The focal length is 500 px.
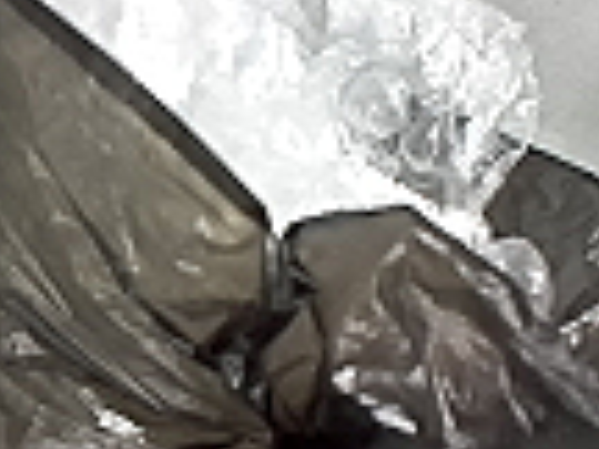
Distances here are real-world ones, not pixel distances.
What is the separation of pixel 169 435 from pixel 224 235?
0.051 meters

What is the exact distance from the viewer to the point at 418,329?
0.405 feet

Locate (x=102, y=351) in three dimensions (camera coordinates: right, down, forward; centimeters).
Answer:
(-4.8, 3.1, 11.9)

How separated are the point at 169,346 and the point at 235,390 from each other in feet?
0.064

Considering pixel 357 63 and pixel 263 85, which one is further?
pixel 357 63

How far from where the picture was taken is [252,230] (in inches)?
4.70

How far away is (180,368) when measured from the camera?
0.118 m

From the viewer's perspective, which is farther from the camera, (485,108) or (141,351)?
(485,108)

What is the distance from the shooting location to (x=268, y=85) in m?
0.152

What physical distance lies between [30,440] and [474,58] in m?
0.202

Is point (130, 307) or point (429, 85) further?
point (429, 85)

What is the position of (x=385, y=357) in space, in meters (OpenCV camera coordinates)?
(0.020, 0.031, 0.122)

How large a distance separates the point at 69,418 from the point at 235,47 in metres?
0.110

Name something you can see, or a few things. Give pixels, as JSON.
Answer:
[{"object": "dark bag", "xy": [80, 235]}]

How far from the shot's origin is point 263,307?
12.2cm

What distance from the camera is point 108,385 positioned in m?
0.119

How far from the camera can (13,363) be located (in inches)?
4.84

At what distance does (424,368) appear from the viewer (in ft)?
0.405
